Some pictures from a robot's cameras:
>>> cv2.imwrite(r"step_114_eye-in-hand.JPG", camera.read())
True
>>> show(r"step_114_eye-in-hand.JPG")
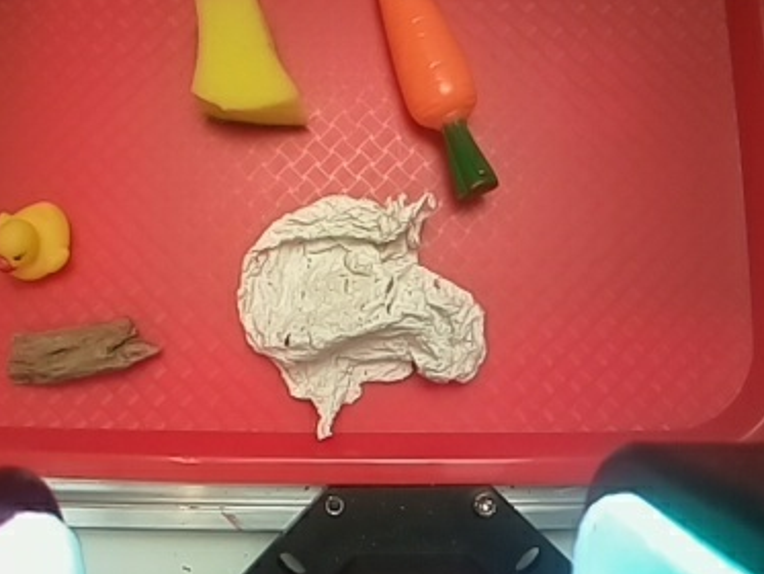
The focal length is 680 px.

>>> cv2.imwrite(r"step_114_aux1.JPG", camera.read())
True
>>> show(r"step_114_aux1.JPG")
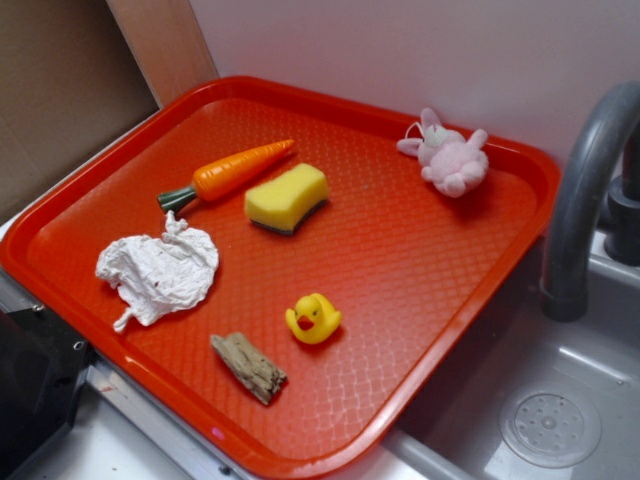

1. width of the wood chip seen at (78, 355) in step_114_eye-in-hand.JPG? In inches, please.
0.9
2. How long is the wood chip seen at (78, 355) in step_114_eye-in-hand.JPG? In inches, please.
2.5
